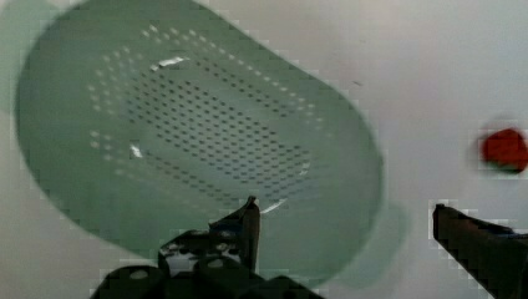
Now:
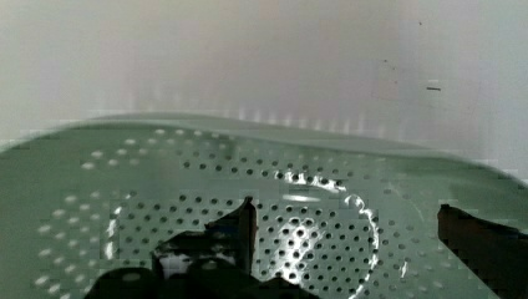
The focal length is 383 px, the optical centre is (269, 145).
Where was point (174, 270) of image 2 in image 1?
on the gripper
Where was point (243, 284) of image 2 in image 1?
on the gripper
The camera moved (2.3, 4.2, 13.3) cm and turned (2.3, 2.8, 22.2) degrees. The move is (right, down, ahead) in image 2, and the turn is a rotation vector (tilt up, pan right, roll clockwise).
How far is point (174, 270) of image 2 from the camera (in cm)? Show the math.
Match in image 1: it moves with the camera, so can't triangulate
Estimated depth ≈ 10.6 cm
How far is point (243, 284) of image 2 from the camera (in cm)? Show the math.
Match in image 1: it moves with the camera, so can't triangulate
Estimated depth ≈ 9.2 cm
